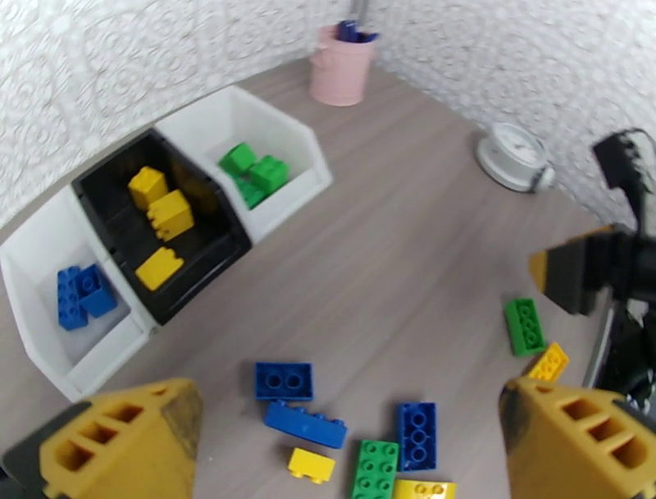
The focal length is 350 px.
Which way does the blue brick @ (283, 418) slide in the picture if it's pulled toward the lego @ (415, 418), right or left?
right
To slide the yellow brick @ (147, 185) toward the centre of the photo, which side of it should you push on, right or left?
left
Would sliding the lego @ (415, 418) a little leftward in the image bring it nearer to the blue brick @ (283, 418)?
yes
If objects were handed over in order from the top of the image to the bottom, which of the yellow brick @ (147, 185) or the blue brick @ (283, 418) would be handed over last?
the blue brick
